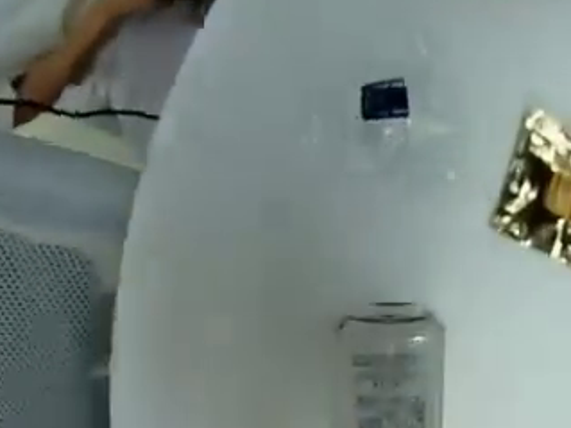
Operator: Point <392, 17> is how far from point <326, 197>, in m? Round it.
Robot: approx. 0.11 m
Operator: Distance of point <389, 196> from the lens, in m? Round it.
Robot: approx. 0.16 m
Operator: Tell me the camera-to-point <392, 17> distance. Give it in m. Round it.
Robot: approx. 0.18 m
